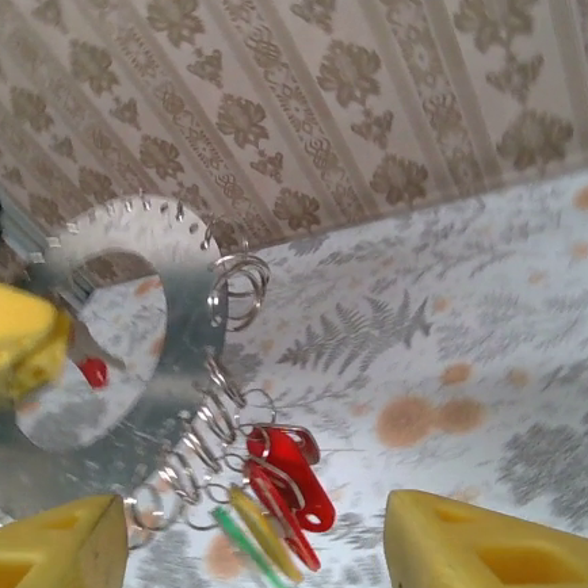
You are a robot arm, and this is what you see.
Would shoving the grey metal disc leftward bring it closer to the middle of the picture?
no

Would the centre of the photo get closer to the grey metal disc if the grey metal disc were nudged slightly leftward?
no

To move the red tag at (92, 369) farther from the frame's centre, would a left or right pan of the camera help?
right

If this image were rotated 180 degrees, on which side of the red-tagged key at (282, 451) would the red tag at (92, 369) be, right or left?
right

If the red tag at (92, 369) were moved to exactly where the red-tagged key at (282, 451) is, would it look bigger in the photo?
yes

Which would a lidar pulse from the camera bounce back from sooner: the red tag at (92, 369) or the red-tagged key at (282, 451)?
the red-tagged key

